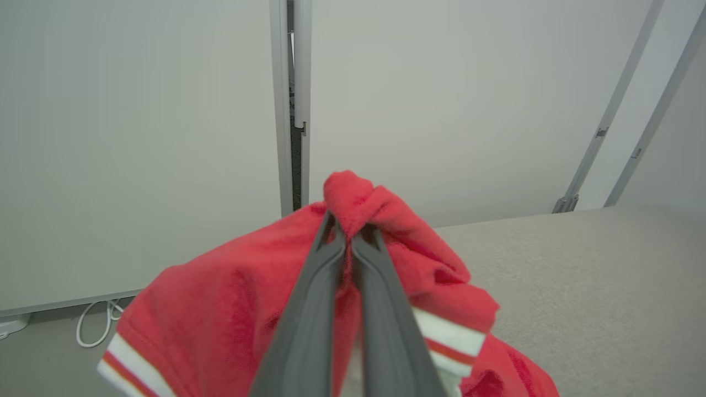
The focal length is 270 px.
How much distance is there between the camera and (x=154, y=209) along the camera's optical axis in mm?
602

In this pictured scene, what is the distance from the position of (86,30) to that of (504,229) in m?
0.85

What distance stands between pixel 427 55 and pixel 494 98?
0.829 ft

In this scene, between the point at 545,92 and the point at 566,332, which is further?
the point at 545,92

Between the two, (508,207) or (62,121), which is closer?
(62,121)

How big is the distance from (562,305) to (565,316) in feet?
0.06

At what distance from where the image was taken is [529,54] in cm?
69.7

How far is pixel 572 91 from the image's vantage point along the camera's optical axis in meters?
0.81

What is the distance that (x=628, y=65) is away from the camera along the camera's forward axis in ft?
2.62

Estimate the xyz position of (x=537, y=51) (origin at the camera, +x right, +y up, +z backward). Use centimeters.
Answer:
(50.3, 39.0, -69.9)

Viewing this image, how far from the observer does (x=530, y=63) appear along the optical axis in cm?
71.3

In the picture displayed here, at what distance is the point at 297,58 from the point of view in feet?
1.81

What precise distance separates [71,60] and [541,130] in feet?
3.86

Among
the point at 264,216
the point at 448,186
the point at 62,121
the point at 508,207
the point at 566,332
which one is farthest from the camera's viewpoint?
the point at 508,207

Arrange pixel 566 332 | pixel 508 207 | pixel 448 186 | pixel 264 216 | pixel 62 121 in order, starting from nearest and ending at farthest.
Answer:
1. pixel 566 332
2. pixel 62 121
3. pixel 264 216
4. pixel 448 186
5. pixel 508 207

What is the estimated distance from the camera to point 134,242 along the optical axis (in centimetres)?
62.4

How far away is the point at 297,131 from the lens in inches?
24.71

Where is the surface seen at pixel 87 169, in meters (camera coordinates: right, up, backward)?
(-0.527, 0.054, -0.518)

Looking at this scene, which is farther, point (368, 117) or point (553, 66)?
point (553, 66)

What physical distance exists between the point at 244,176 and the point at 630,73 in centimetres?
123.2

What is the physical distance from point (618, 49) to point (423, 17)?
705mm

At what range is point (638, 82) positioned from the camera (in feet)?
2.65

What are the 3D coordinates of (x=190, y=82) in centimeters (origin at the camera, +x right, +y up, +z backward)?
(-30.9, 21.8, -51.0)
